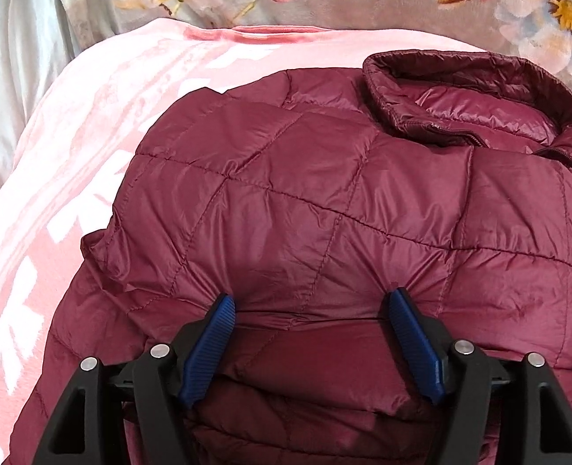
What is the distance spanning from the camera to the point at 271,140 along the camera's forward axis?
155 millimetres

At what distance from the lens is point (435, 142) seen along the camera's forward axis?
149 mm

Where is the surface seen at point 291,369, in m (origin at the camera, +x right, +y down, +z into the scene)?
(0.001, 0.050, 0.090)

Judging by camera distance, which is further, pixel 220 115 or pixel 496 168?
pixel 220 115

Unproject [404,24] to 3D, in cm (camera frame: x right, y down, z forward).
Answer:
(16.9, -31.0, 28.6)

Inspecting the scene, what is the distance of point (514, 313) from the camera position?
0.268ft

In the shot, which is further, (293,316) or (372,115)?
(372,115)

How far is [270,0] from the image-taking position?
313 mm

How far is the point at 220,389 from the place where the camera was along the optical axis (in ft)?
0.305

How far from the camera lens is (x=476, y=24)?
0.230 m

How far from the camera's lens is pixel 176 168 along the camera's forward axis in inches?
5.93

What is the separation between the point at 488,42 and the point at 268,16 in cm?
35.9

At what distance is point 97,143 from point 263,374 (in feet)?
1.121

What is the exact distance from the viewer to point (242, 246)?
0.415 ft

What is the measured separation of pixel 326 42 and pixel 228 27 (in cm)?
20.2

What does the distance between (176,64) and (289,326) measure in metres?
0.398
